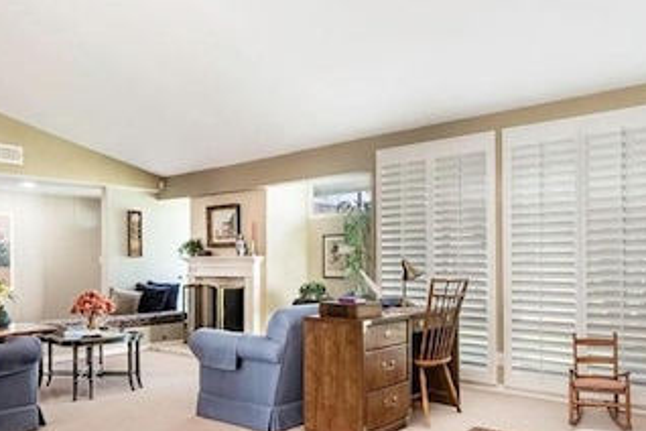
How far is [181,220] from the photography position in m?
9.45

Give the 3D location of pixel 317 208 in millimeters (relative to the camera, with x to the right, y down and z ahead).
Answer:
(-22, -75, 8051)

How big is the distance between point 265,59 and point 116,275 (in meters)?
4.94

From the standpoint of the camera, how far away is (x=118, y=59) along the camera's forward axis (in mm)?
5525

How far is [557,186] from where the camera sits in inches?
178

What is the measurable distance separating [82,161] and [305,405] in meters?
5.54

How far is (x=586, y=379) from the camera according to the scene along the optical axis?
368 centimetres

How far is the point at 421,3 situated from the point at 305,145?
312 centimetres

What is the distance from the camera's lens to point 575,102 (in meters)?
4.52

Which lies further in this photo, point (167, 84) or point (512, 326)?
point (167, 84)

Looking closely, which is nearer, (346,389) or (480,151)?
(346,389)

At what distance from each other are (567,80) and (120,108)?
477 cm

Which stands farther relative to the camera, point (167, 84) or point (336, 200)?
point (336, 200)

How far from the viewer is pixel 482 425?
3777mm

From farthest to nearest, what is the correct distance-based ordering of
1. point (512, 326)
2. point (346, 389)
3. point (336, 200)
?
point (336, 200) > point (512, 326) > point (346, 389)

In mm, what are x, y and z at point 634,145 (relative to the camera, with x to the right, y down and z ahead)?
(2445, -548, 4134)

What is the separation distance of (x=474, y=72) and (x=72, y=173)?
5.67m

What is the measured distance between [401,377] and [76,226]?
749cm

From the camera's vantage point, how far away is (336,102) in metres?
5.41

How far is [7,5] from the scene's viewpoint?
4.96 metres

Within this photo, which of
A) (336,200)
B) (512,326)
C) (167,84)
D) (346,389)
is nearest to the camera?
(346,389)

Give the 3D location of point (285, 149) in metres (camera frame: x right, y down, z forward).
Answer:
(-0.40, -0.77, 6.93)

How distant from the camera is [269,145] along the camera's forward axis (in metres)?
6.90
